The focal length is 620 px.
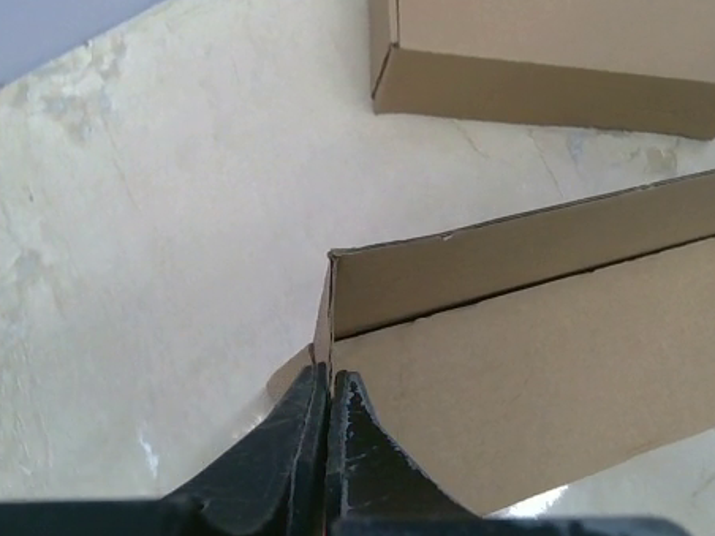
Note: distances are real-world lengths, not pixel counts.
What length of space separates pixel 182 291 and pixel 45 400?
9.2cm

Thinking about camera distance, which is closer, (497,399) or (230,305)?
(497,399)

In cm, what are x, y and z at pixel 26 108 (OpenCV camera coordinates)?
(-20.1, -9.7, 37.5)

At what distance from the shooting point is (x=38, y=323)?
1.117 ft

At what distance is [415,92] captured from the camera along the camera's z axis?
1.306ft

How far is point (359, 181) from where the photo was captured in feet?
1.31

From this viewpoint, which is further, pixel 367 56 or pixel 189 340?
pixel 367 56

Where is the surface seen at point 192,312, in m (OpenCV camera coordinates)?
(-0.095, 0.026, 0.357)

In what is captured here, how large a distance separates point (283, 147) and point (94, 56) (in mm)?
133

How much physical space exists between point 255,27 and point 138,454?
0.28 metres

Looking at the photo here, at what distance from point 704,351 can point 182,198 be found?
28.9 centimetres

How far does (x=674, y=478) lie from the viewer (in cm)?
37.8

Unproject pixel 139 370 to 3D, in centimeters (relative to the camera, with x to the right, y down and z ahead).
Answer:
(-12.1, 5.7, 34.3)

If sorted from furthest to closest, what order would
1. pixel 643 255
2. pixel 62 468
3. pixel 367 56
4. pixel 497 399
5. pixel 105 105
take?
pixel 367 56 → pixel 105 105 → pixel 62 468 → pixel 643 255 → pixel 497 399

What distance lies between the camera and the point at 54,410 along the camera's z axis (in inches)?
12.95

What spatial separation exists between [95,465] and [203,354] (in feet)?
0.26

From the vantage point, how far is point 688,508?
374mm

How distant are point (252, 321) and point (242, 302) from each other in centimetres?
1.3

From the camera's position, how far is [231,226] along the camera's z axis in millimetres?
376

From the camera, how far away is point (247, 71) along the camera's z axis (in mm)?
408

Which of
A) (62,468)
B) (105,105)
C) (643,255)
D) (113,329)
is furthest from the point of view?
(105,105)

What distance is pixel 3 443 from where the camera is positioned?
1.051ft

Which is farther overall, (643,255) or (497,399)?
(643,255)
